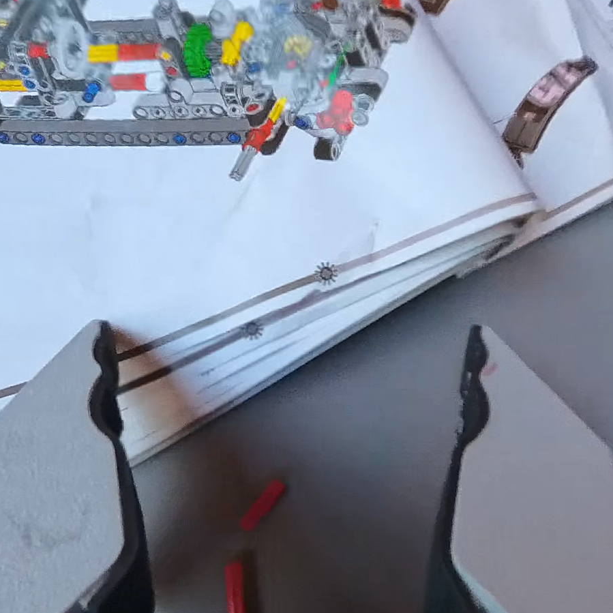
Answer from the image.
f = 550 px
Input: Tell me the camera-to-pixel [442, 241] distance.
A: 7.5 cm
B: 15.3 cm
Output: B
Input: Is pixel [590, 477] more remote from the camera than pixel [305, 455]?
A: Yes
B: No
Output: B
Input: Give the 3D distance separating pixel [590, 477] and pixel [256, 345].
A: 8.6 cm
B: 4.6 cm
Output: A
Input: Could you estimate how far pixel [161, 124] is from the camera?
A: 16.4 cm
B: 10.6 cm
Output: A
